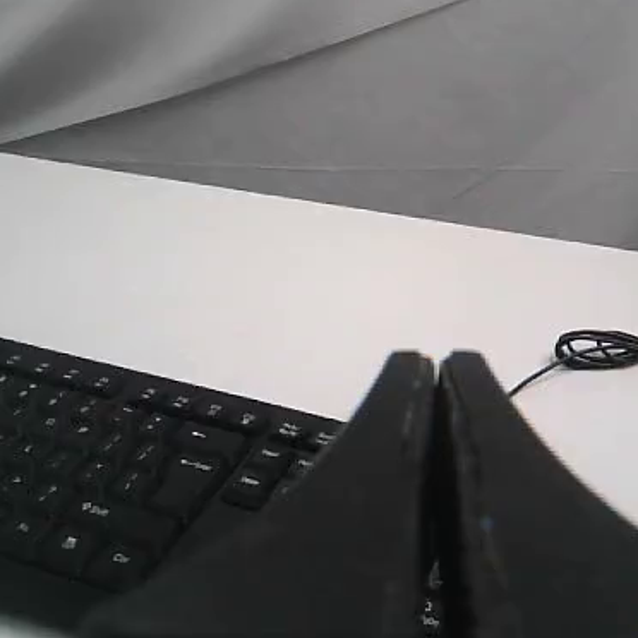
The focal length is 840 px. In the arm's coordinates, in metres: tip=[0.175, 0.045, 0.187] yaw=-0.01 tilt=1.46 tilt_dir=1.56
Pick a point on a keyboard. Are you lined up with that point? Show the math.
Keyboard: pixel (48, 443)
Where the gripper would land if it went straight down: below the picture
Offset right in the picture: about -0.169 m
Offset up in the picture: about 0.223 m
Picture right, in the arm's axes = (cos(yaw), sin(yaw)) = (cos(-0.01), sin(-0.01)) = (1.000, -0.010)
Picture up, in the arm's axes = (-sin(yaw), cos(yaw)) = (0.010, 1.000)
Move = offset right * picture right + offset up * picture up = -0.169 * (1.000, -0.010) + 0.223 * (0.010, 1.000) = (-0.167, 0.225) m
New position = tip + move = (0.175, 0.045) + (-0.167, 0.225) = (0.008, 0.270) m
Length of the move = sqrt((-0.167)^2 + 0.225^2) = 0.280 m
Lined up (within 0.02 m)? 0.280 >= 0.02, so no
